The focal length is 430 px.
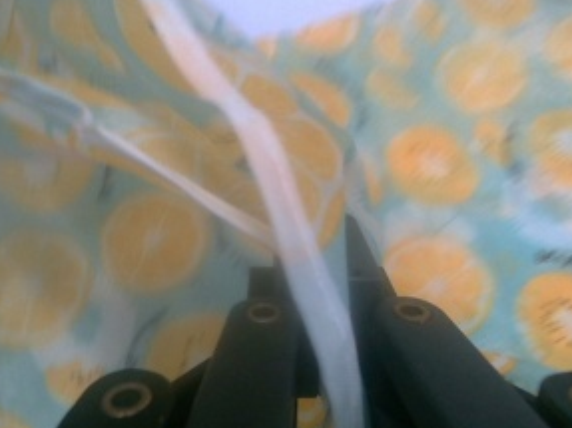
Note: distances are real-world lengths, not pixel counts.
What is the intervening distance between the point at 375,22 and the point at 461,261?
0.528ft

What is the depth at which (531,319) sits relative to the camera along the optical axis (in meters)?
0.20

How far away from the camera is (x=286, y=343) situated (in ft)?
0.22

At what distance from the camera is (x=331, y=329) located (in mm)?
74

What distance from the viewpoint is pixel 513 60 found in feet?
0.86

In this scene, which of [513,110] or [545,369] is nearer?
[545,369]

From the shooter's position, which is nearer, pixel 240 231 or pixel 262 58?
pixel 240 231

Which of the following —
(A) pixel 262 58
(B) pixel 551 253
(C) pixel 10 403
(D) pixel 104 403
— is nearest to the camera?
(D) pixel 104 403

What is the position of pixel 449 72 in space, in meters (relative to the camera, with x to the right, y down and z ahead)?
(0.098, -0.085, 0.263)

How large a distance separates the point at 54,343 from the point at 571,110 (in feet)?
0.95

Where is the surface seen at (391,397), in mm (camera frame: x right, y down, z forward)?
(16, 27, 65)

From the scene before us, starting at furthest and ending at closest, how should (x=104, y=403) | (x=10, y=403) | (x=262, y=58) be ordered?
(x=262, y=58)
(x=10, y=403)
(x=104, y=403)

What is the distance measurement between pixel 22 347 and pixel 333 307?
173 millimetres

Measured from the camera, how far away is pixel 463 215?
0.737ft

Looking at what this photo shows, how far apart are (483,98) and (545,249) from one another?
94mm

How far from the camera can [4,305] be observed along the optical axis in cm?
19.6

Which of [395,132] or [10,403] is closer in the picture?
[10,403]

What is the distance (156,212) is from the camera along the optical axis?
217mm

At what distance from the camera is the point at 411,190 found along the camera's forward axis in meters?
0.23

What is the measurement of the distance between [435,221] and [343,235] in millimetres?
140

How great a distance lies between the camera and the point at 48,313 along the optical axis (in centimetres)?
19.4

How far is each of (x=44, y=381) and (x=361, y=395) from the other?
16.7 cm

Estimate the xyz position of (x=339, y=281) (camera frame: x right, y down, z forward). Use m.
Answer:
(0.010, 0.013, 0.083)
